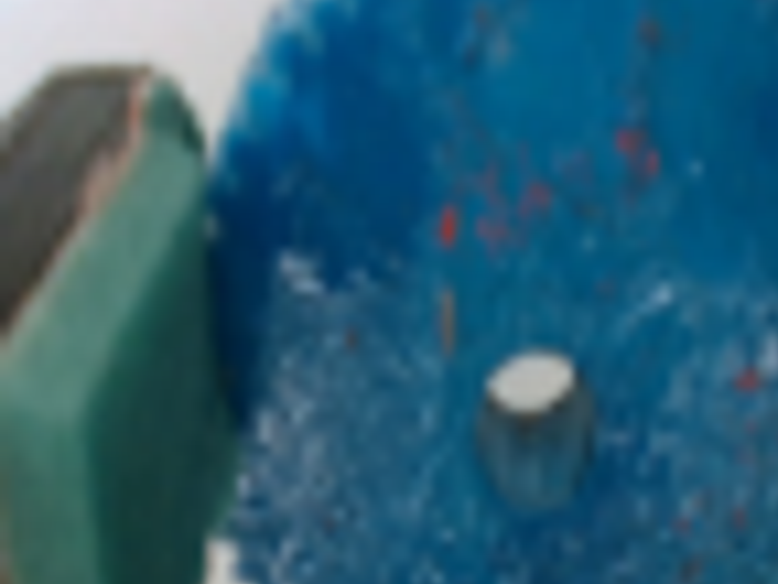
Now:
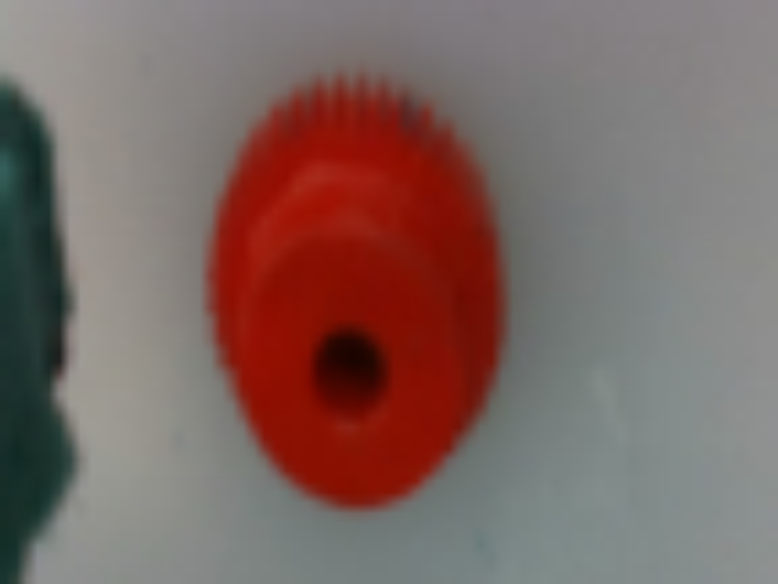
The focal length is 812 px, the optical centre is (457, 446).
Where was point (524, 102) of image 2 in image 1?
out of view
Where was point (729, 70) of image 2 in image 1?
out of view
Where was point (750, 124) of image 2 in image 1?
out of view
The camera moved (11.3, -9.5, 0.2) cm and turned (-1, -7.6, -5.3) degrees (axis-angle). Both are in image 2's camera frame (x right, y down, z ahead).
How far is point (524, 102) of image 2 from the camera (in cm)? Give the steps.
Match in image 1: out of view, so can't triangulate
Depth ≈ 23.7 cm
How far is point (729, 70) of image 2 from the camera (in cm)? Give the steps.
Match in image 1: out of view, so can't triangulate
Depth ≈ 22.6 cm
